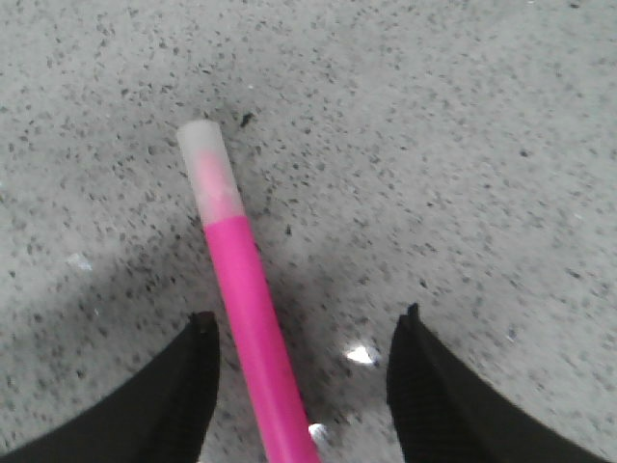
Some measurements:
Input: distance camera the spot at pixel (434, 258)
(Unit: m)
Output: About 0.179 m.
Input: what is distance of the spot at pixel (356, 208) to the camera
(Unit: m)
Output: About 0.178 m.
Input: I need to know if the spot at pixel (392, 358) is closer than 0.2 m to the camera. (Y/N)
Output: Y.
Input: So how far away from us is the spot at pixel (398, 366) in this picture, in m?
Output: About 0.107 m.
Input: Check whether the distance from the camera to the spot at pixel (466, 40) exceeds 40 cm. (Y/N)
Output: N.
